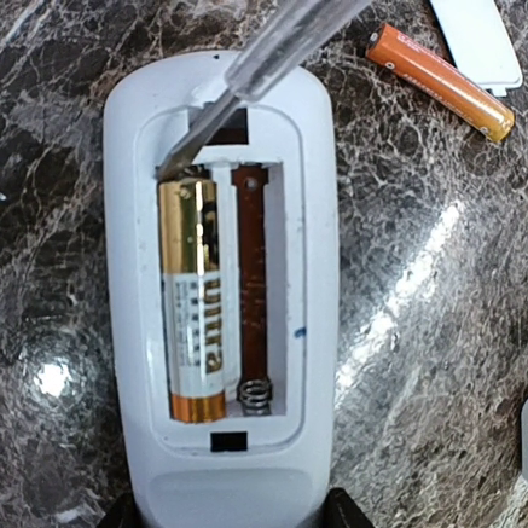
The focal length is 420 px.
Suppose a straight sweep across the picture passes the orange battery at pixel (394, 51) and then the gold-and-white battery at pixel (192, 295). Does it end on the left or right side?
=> left
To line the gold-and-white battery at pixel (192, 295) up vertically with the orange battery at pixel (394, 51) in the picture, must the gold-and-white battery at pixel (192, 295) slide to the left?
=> no
